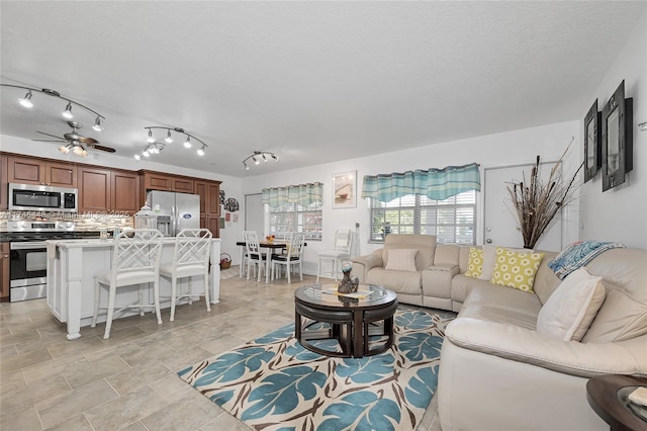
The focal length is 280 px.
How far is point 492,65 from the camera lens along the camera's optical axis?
2.38 meters

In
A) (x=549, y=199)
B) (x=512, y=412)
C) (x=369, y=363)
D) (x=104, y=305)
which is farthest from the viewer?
(x=549, y=199)

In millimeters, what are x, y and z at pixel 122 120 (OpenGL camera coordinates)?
(-2653, 1250, -3650)

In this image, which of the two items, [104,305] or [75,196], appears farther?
[75,196]

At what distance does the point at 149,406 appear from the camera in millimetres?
1678

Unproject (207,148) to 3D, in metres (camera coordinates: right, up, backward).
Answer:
(-2.07, 1.20, -4.94)

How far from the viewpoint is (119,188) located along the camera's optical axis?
17.4 ft

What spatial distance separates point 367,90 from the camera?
2.82 metres

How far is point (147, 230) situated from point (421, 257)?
3547 mm

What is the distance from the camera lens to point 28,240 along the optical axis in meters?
4.11

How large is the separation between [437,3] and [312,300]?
7.43 feet

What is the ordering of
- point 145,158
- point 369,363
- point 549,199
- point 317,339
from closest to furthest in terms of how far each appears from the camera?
point 369,363 < point 317,339 < point 549,199 < point 145,158

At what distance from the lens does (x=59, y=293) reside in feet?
9.73

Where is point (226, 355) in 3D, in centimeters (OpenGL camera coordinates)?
(-81, -117, -231)

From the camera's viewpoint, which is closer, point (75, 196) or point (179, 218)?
point (75, 196)

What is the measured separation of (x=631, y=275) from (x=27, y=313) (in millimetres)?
5657

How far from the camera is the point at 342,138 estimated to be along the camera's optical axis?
14.2ft

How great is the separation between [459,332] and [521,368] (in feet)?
0.82

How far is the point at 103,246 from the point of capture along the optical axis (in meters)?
2.98

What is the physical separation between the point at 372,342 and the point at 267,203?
5210 mm

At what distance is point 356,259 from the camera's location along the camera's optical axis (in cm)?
404

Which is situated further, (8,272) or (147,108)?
(8,272)

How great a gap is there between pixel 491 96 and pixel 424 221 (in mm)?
2336
